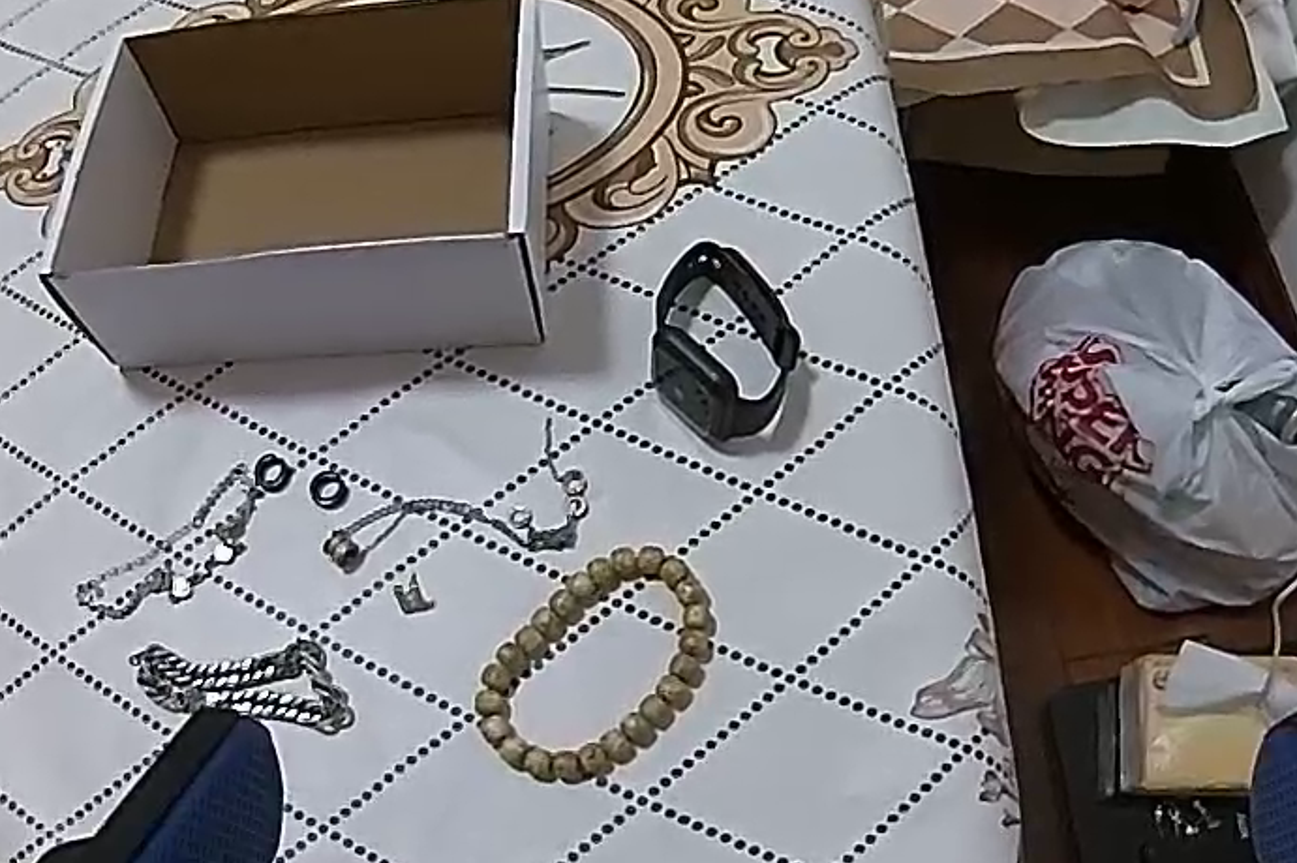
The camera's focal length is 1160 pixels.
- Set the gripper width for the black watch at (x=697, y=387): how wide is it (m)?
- Around 0.064m
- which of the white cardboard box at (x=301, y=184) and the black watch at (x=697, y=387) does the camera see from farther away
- The white cardboard box
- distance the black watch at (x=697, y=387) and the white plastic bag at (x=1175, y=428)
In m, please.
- Around 0.446m
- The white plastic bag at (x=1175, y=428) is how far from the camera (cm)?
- Around 72.9cm
